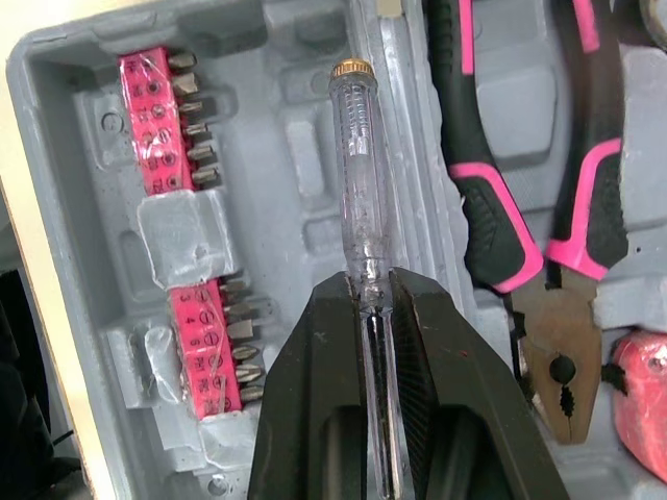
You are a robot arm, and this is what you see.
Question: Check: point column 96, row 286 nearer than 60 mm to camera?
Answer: no

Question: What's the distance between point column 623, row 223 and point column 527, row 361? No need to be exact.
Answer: 54 mm

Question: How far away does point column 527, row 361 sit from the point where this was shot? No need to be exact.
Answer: 134 mm

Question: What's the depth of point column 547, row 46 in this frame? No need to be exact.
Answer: 129 mm

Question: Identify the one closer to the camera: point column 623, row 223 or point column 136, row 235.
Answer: point column 623, row 223

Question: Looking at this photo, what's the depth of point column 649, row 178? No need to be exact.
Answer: 130 mm

